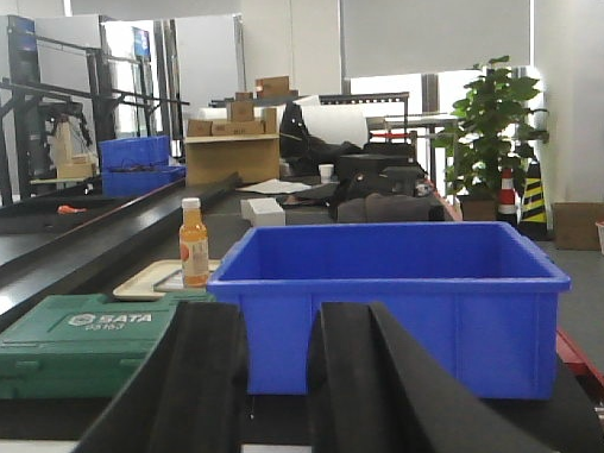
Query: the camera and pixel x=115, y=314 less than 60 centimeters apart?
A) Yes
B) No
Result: B
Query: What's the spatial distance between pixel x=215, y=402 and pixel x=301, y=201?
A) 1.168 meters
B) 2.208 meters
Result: B
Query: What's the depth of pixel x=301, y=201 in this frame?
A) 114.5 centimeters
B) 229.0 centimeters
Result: B
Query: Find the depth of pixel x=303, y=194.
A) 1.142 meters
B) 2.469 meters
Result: B
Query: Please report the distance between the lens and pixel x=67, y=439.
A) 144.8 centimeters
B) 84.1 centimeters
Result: B
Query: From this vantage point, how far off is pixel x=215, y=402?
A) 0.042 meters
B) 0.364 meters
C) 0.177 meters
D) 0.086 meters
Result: D
